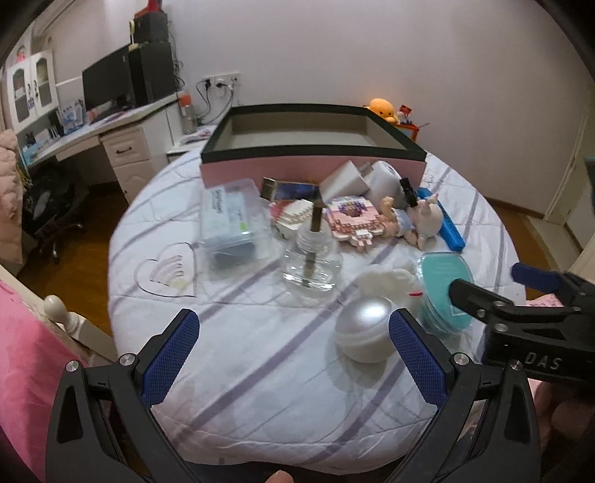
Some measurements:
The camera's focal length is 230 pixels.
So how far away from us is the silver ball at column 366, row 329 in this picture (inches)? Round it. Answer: 5 inches
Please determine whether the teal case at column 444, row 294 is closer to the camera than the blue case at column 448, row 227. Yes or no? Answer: yes
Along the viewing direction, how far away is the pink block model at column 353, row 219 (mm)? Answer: 205 millimetres
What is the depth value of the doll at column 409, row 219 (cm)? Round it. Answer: 21 centimetres
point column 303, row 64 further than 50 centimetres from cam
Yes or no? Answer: yes
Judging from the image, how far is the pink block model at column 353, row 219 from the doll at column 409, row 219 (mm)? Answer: 62 millimetres
